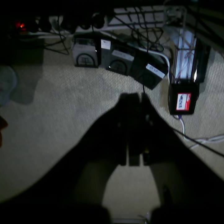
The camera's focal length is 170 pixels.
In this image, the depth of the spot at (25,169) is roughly 90.9 cm.
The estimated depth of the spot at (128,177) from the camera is 80.5 cm.
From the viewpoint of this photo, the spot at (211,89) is 56.6 cm away.
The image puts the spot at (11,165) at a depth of 90.6 cm.
